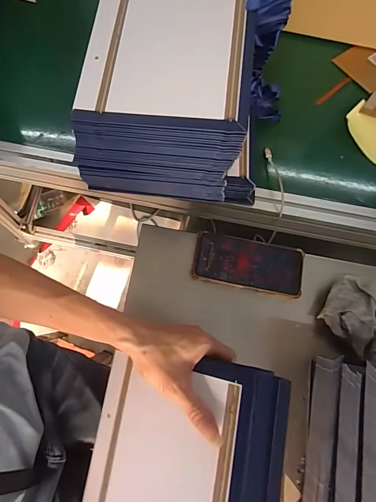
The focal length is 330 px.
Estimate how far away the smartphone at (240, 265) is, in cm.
52.9
